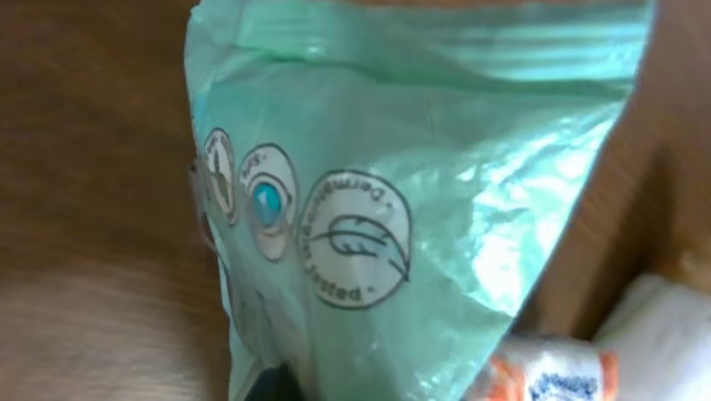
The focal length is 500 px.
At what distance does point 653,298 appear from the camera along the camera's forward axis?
0.740ft

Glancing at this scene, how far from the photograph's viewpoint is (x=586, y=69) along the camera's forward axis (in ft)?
0.22

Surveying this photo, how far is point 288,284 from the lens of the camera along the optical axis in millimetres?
83

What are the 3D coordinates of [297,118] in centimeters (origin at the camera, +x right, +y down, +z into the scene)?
(-1.0, -1.3, 8.1)

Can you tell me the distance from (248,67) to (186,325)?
60 mm

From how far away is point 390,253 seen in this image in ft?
0.24

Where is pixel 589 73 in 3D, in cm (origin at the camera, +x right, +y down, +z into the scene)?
(3.1, -1.7, 6.8)

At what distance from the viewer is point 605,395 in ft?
0.61

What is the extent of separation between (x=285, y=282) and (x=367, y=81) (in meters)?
0.04

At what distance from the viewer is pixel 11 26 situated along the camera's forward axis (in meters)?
0.08

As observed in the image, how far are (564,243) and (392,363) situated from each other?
0.15m

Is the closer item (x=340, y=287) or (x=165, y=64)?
(x=340, y=287)

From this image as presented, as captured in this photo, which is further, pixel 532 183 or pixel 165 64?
pixel 165 64

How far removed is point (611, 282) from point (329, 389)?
0.675 feet

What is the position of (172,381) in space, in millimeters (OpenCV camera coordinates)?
(-42, 42, 110)

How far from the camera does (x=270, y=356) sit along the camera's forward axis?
91mm

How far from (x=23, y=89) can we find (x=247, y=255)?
1.92 inches

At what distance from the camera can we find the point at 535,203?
7.2 centimetres

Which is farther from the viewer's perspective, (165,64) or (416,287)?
(165,64)

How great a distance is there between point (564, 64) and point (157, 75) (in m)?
0.07

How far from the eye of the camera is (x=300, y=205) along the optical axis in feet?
0.26
